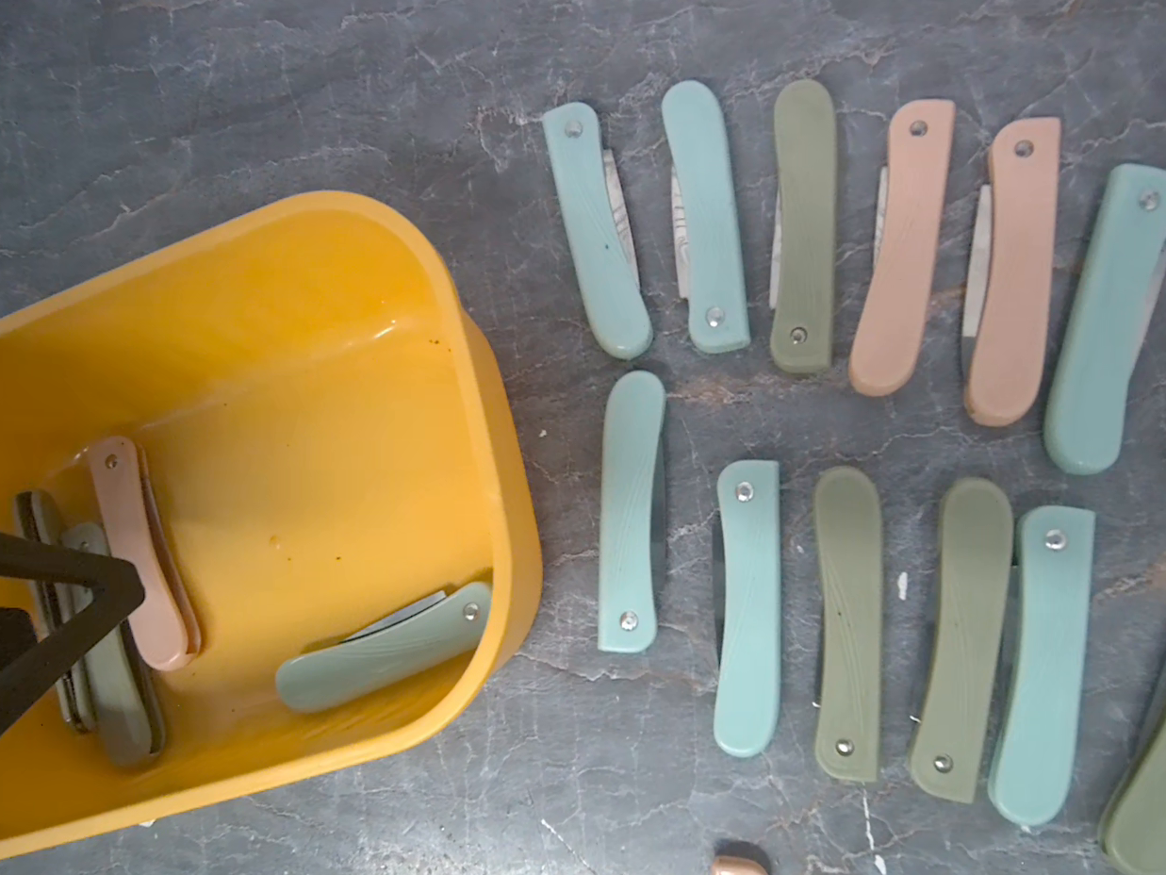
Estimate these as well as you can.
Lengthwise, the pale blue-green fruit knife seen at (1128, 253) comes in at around 10.1 centimetres.
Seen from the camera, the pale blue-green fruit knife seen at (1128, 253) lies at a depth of 21.4 centimetres.
